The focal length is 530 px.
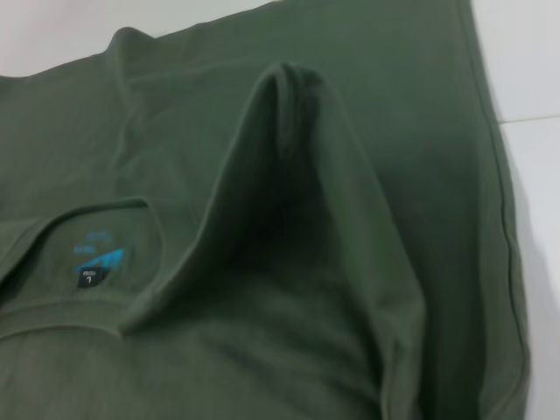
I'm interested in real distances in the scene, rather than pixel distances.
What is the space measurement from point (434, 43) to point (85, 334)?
11.88 inches

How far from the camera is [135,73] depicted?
1.707 feet

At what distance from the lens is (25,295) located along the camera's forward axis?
0.360m

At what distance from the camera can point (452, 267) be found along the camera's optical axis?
0.256 metres

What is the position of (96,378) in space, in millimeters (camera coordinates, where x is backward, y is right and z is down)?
(-292, -103, 91)

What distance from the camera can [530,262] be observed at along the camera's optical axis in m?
0.246

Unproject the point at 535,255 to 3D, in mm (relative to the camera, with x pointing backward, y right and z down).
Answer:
(-247, 116, 20)

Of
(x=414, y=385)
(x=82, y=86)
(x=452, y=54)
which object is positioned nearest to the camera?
(x=414, y=385)

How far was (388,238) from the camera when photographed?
0.260m

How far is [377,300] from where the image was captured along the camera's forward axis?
0.250 m

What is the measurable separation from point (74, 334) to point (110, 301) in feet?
0.090

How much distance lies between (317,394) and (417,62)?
24.2 cm

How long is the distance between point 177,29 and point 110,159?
19.1cm

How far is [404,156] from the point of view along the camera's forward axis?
12.48 inches

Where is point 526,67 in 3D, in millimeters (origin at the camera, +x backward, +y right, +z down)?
(-330, 149, -89)

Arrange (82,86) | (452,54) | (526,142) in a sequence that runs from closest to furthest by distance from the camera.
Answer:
(526,142)
(452,54)
(82,86)

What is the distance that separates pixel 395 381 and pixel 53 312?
0.733 feet

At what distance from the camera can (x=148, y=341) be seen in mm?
295

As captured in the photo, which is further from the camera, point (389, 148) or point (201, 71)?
point (201, 71)

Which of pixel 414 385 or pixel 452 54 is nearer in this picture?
pixel 414 385

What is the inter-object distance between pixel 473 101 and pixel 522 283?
0.435 feet

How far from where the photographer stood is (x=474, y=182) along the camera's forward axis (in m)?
0.285
